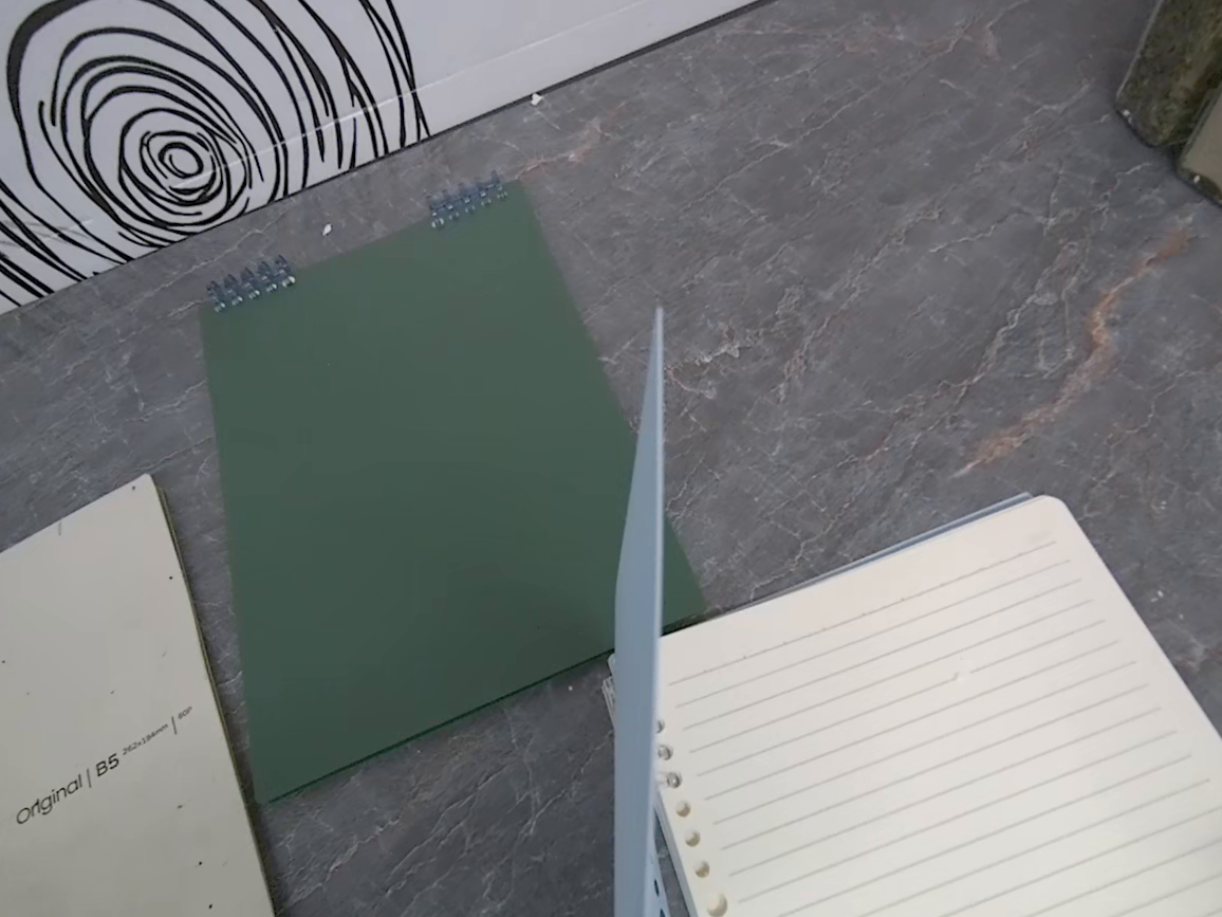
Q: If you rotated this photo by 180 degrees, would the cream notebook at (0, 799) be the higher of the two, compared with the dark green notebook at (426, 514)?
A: Yes.
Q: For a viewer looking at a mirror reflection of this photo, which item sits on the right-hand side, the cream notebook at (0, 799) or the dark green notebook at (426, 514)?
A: The cream notebook.
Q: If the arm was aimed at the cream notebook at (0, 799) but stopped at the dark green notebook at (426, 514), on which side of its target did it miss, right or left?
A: Right.
